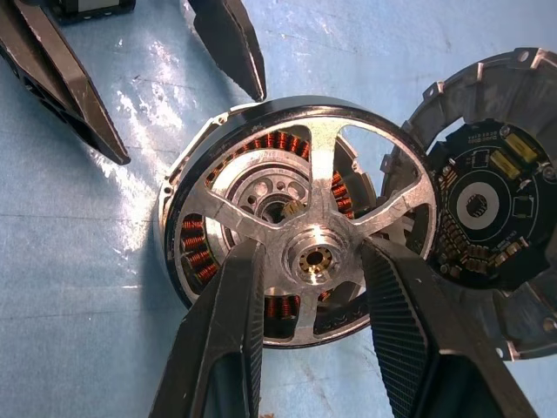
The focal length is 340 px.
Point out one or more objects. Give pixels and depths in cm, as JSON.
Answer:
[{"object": "spoked rotor", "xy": [323, 239], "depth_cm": 9.4}]

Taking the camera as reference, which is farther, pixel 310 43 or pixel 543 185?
pixel 310 43

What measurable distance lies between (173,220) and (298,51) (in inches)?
6.66

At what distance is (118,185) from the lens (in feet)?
0.505

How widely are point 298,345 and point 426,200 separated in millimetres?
61

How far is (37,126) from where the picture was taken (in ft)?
0.465

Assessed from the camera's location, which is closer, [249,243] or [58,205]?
[249,243]

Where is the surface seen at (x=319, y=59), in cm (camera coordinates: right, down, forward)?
(3.0, -10.0, 22.5)

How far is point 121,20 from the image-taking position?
0.167m

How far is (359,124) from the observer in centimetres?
9.1

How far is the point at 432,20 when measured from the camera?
0.895 feet

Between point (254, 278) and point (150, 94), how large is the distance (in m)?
0.134

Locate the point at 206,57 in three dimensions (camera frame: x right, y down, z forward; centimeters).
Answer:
(-3.8, -8.5, 18.9)

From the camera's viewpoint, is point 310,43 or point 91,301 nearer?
point 91,301

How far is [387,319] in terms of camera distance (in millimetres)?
77

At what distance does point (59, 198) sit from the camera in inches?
5.55

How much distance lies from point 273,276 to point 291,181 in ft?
0.102

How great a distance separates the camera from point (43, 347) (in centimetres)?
13.0
